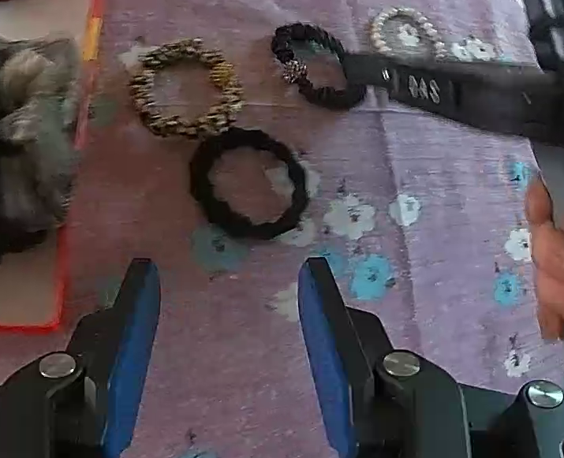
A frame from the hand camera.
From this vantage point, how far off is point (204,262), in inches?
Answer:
8.2 inches.
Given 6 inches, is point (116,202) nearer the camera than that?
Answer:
No.
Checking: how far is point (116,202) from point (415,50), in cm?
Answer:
22.1 centimetres.
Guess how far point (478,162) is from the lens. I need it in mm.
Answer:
289 millimetres.
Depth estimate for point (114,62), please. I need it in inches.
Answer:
8.6 inches.
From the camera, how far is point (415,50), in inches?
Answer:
11.9 inches.
